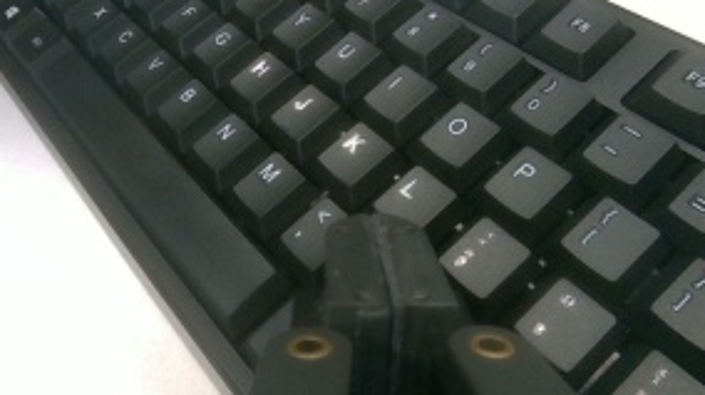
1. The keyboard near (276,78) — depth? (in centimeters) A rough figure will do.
about 14 cm
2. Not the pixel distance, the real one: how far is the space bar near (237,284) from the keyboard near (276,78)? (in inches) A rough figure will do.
about 2 in
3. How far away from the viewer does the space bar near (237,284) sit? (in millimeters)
about 117 mm
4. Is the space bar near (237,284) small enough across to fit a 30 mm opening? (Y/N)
Y
